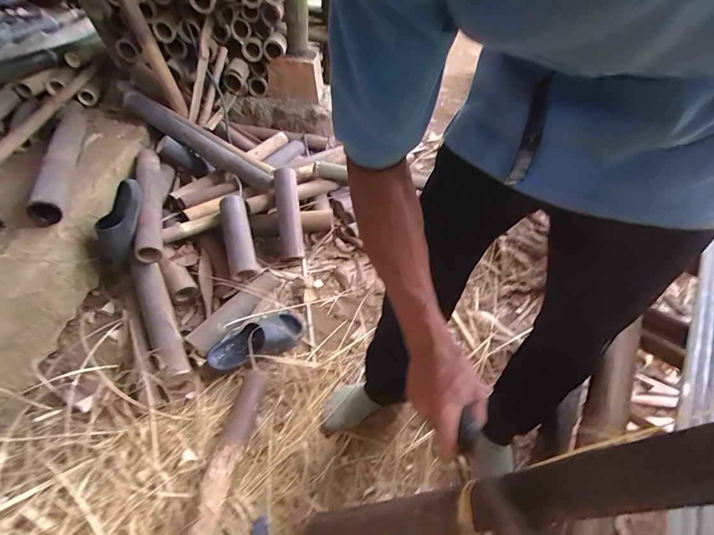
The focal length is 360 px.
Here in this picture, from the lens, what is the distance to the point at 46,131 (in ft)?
3.97

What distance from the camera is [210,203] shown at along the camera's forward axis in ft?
4.13

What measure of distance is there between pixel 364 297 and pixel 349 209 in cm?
39.7

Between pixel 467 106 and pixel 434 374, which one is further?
pixel 467 106

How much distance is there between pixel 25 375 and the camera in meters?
0.82

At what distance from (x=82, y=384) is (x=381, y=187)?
87.8cm

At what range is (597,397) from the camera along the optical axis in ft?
1.97

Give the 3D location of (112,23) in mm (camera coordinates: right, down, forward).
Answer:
(-933, -931, 1376)

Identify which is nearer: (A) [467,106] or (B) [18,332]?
(A) [467,106]

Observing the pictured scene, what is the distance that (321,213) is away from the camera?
1.35 metres

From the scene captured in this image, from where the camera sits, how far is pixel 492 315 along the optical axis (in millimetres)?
1127

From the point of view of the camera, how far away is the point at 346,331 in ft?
3.60

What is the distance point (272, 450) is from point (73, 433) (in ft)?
1.40

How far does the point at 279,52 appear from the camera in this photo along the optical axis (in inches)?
61.74

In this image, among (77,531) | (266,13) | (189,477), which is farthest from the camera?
(266,13)

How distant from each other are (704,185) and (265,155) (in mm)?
1427

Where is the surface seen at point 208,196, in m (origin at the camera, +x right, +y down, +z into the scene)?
(-0.530, -0.253, 1.285)

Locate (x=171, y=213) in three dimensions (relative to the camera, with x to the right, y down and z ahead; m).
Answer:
(-0.636, -0.185, 1.239)

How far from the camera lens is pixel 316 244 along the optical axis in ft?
4.32

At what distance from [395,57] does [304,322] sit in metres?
0.90

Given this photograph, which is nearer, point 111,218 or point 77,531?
point 77,531

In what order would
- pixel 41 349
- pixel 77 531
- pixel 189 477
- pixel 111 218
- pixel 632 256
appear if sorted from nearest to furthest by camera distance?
pixel 632 256
pixel 77 531
pixel 189 477
pixel 41 349
pixel 111 218

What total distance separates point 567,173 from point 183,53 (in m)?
1.58
